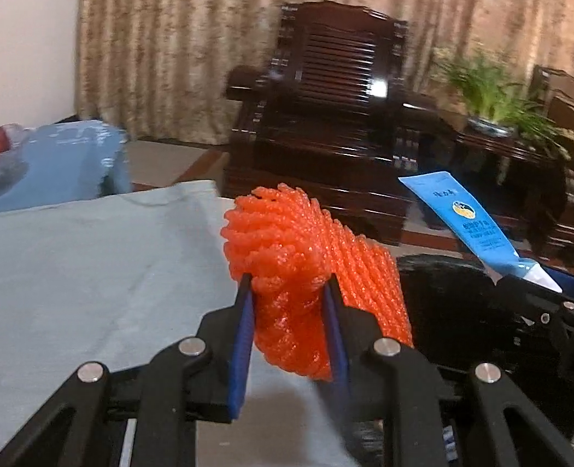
**Depth estimate for the bench at (41, 282), please. Report lengths in inches. Digits only.**
13

**depth from camera for the surface at (540, 157)
Report lengths in inches. Digits only.**
51

**Can you tell how far the surface at (55, 372) is from the camera, in inches? Digits only.**
10

**Camera-wise, the surface at (165, 310) or the surface at (182, 36), which is closer?**
surface at (165, 310)

**What distance is the surface at (232, 88) from the camera at, in inches? Digits only.**
47

**Tell me the distance between the bench at (41, 282) and the surface at (55, 372). Report lengths in inches. Digits only.**
6

**How far is the surface at (437, 113) from me, looking through this camera, in inches? Digits only.**
44

